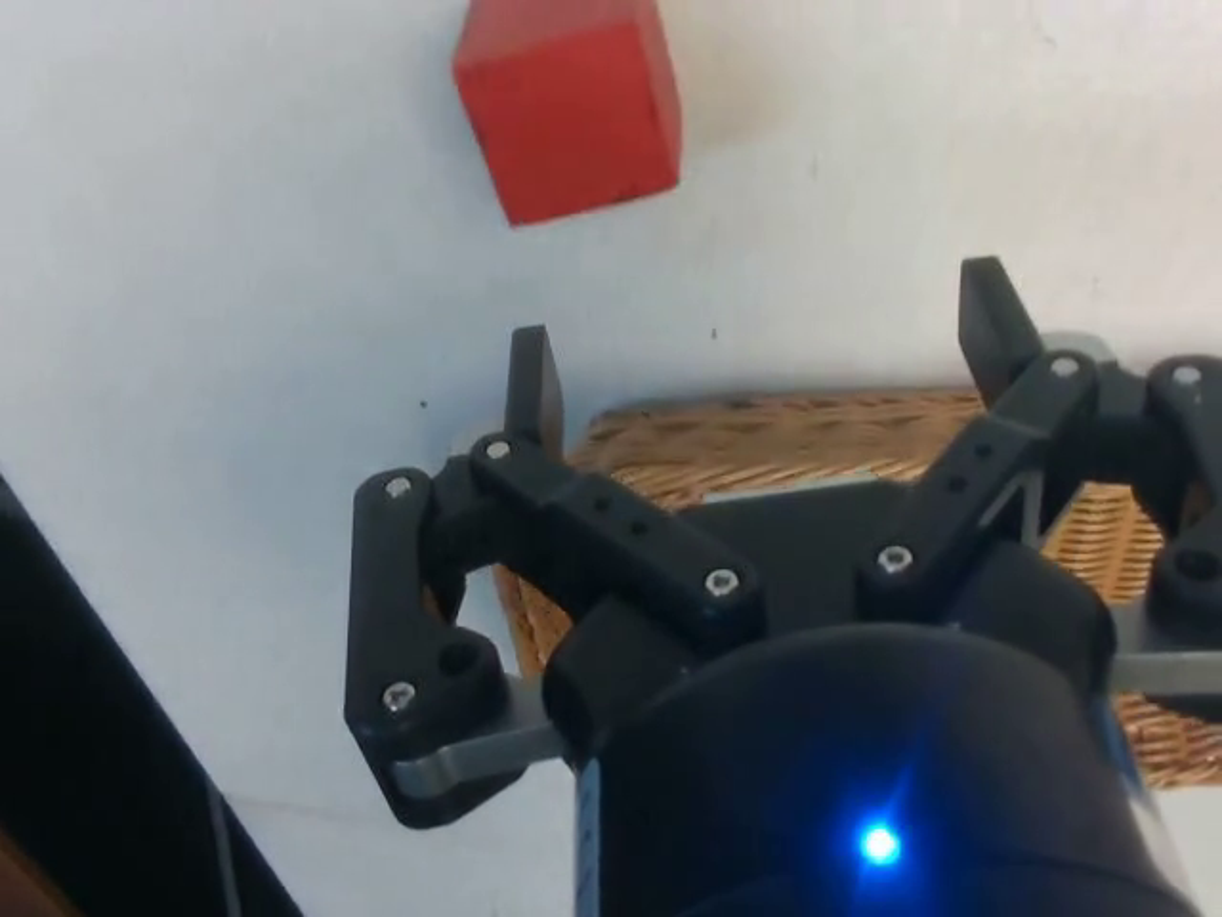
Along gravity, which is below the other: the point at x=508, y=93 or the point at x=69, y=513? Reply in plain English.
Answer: The one that's lower is the point at x=69, y=513.
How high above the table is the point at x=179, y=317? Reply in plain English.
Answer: The point at x=179, y=317 is 0.000 m above the table.
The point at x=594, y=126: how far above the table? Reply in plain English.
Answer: Relative to the table, the height of the point at x=594, y=126 is 0.051 m.
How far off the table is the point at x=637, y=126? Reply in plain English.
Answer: The point at x=637, y=126 is 0.051 m above the table.
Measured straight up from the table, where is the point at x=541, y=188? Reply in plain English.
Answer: Relative to the table, the height of the point at x=541, y=188 is 0.050 m.
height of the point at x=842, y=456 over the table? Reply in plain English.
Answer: Relative to the table, the height of the point at x=842, y=456 is 0.057 m.
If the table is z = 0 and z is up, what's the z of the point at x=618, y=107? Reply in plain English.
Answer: Relative to the table, the height of the point at x=618, y=107 is 0.050 m.
